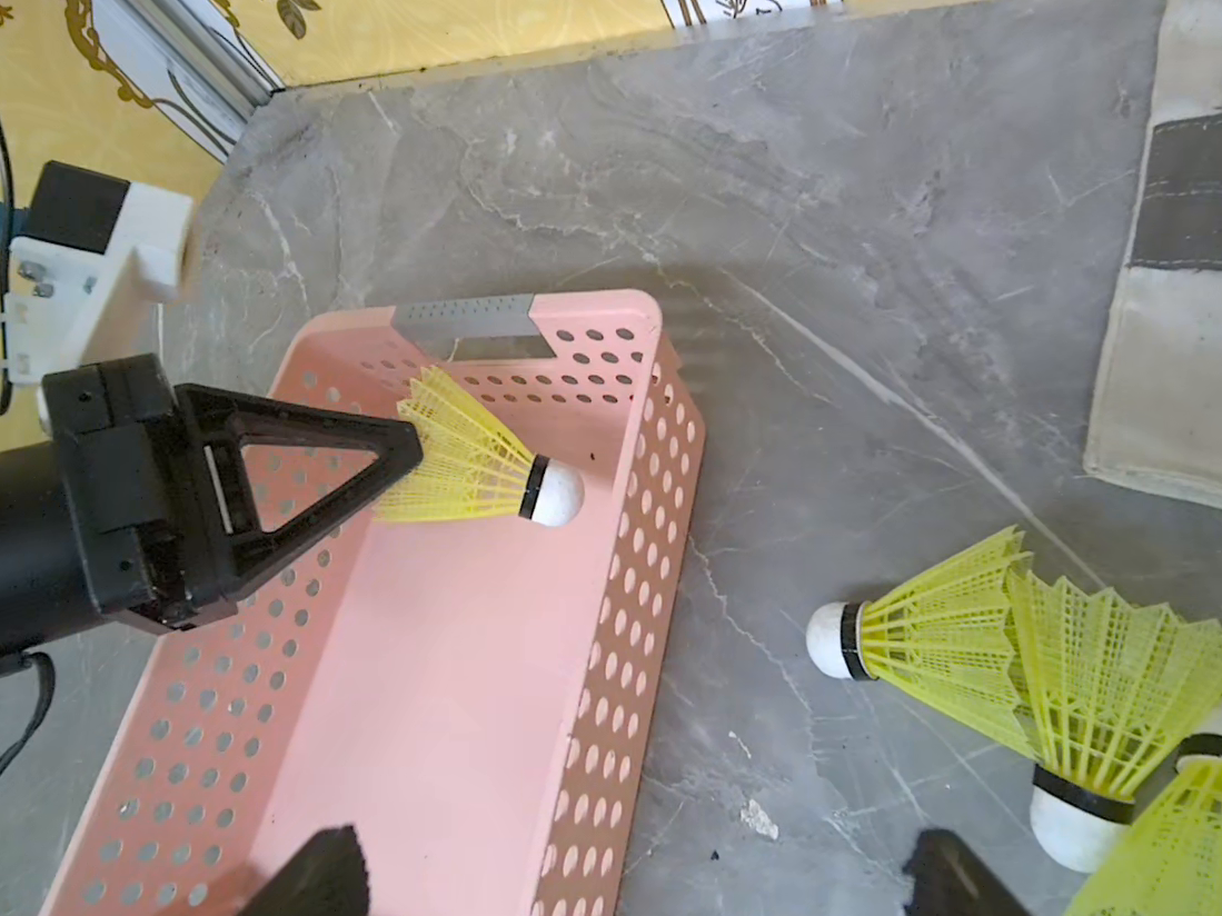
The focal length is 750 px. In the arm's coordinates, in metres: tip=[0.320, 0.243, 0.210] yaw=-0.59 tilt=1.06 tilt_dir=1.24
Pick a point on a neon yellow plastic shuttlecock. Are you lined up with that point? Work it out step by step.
Neon yellow plastic shuttlecock: at (1131, 671)
Going straight down, the gripper lands at: (868, 911)
Gap right in the image ≈ 0.089 m
Gap up in the image ≈ 0.056 m
Image right, in the arm's axes = (cos(yaw), sin(yaw)) = (cos(-0.59), sin(-0.59)) = (0.831, -0.556)
Image up, in the arm's axes = (-sin(yaw), cos(yaw)) = (0.556, 0.831)
Move = gap right × image right + gap up × image up = 0.089 × (0.831, -0.556) + 0.056 × (0.556, 0.831) = (0.105, -0.003) m
Goal = tip + move = (0.320, 0.243) + (0.105, -0.003) = (0.425, 0.240) m
Length of the move = √(0.105² + (-0.003)²) = 0.105 m
Lined up (within 0.02 m)? 0.105 ≥ 0.02, so no
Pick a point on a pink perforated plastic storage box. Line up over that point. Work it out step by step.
Pink perforated plastic storage box: at (419, 695)
Going straight down, the gripper lands at: (868, 911)
Gap right in the image ≈ -0.194 m
Gap up in the image ≈ 0.083 m
Image right, in the arm's axes = (cos(yaw), sin(yaw)) = (cos(-0.59), sin(-0.59)) = (0.831, -0.556)
Image up, in the arm's axes = (-sin(yaw), cos(yaw)) = (0.556, 0.831)
Move = gap right × image right + gap up × image up = -0.194 × (0.831, -0.556) + 0.083 × (0.556, 0.831) = (-0.115, 0.177) m
Goal = tip + move = (0.320, 0.243) + (-0.115, 0.177) = (0.205, 0.420) m
Length of the move = √((-0.115)² + 0.177²) = 0.211 m
Lined up already (within 0.02 m)? 0.211 ≥ 0.02, so no
